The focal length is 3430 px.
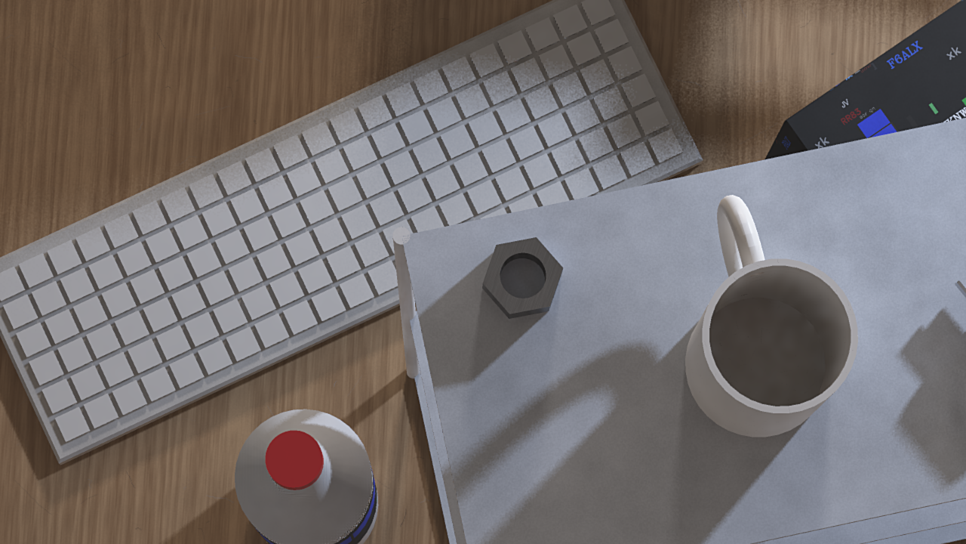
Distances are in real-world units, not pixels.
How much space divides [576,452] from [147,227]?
60.6 cm

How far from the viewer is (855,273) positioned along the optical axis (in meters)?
1.561

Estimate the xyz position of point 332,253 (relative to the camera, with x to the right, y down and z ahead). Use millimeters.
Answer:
(-92, -11, 2092)

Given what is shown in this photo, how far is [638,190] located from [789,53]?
0.583 metres

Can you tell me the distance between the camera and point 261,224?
209.1 centimetres

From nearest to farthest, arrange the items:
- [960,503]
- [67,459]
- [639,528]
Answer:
1. [639,528]
2. [960,503]
3. [67,459]

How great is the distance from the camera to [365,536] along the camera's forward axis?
2.054m

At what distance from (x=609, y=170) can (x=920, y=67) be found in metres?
0.258

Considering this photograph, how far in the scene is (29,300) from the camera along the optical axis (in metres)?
2.083

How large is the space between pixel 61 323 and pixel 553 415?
60.5cm

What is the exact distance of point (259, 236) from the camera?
209.0 centimetres

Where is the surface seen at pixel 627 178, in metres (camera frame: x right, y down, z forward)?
(0.089, -0.057, 2.101)

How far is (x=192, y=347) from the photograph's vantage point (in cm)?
208.3

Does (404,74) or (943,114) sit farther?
(404,74)

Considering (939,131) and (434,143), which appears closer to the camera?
(939,131)

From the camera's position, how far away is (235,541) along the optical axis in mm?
2081

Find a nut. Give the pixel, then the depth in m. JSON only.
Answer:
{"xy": [534, 255], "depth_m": 1.544}

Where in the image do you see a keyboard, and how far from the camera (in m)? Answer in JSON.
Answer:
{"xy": [326, 217], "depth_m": 2.095}

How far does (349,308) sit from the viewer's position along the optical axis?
82.19 inches
